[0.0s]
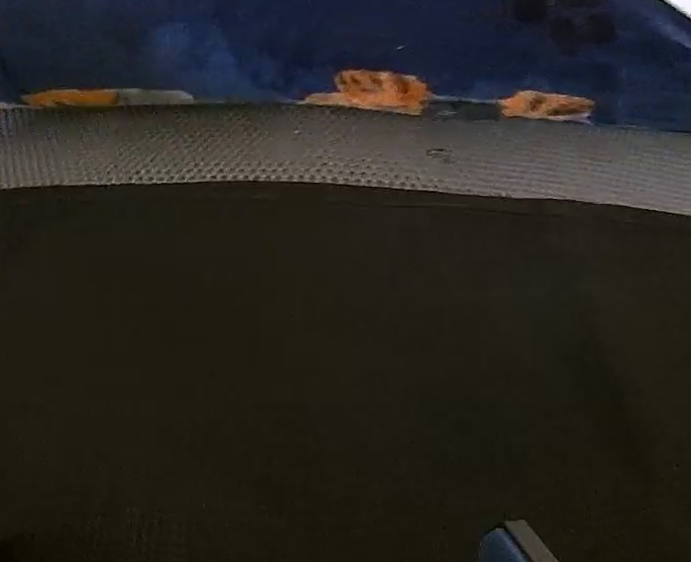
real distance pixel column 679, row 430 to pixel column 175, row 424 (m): 0.211
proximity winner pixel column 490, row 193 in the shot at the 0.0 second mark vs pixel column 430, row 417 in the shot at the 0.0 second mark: pixel column 430, row 417 in the shot at the 0.0 second mark
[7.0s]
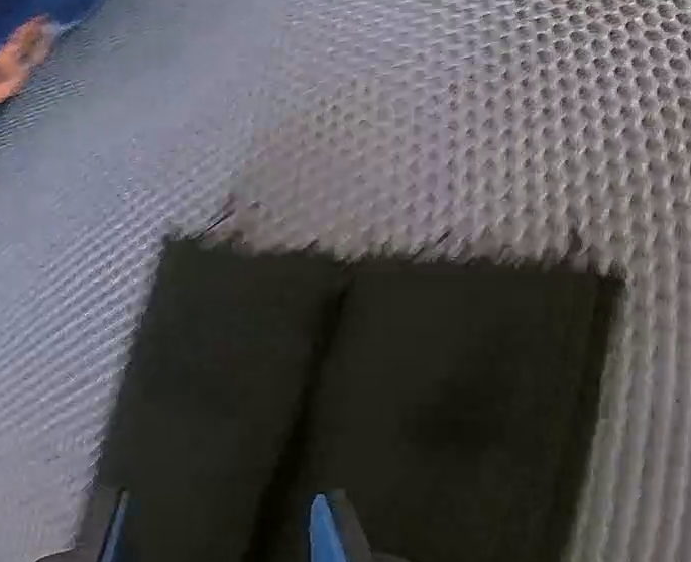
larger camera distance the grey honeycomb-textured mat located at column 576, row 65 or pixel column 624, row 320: grey honeycomb-textured mat located at column 576, row 65
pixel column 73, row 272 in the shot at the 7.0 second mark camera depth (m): 0.223
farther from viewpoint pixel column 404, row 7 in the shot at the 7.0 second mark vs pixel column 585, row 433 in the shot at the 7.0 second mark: pixel column 404, row 7 in the shot at the 7.0 second mark
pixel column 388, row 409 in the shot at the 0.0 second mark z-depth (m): 0.237
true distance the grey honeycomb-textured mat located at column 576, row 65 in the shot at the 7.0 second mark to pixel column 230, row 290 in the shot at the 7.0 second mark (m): 0.119
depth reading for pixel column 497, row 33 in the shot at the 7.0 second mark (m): 0.167
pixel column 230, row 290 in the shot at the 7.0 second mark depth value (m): 0.184
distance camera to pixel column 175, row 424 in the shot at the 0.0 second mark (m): 0.225
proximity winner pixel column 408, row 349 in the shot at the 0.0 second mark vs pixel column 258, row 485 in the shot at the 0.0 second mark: pixel column 258, row 485 in the shot at the 0.0 second mark
